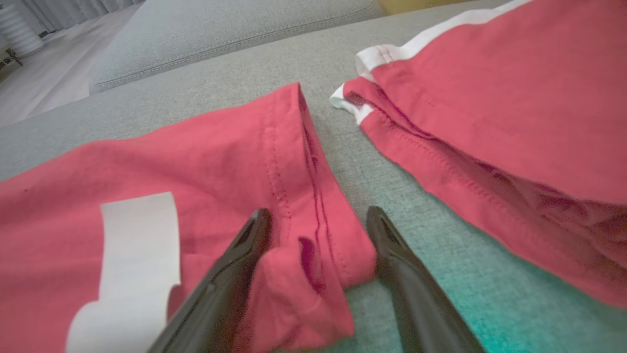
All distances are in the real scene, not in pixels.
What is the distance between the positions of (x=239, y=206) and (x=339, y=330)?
0.203 feet

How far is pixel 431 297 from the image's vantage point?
6.5cm

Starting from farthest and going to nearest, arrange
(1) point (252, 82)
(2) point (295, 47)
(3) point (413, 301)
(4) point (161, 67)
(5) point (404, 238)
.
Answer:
(4) point (161, 67) > (2) point (295, 47) > (1) point (252, 82) > (5) point (404, 238) > (3) point (413, 301)

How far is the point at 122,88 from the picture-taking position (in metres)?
0.236

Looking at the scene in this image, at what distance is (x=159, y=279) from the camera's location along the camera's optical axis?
8.1cm

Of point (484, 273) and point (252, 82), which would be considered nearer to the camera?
point (484, 273)

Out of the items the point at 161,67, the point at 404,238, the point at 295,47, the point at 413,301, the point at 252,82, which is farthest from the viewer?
the point at 161,67

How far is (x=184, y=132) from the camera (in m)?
0.120

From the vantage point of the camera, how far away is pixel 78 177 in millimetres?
111

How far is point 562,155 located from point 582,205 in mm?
16

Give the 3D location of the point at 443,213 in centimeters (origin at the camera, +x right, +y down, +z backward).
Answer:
(5.1, 0.7, -9.5)

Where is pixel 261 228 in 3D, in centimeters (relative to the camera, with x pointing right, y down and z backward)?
(-2.0, 1.2, -9.2)

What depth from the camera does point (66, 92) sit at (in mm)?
1307

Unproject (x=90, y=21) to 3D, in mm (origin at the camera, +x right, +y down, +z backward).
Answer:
(-2453, -1922, -2488)

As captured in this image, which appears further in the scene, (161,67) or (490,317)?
(161,67)

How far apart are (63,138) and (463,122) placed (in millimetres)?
270

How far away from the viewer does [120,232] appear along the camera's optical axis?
3.51 inches

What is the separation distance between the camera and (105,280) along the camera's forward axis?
0.082 m

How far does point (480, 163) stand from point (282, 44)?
0.719ft

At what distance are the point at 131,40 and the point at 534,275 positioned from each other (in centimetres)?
59.6

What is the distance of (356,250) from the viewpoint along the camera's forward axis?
83 mm

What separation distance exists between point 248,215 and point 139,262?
41 millimetres

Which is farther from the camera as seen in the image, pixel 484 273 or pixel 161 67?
pixel 161 67
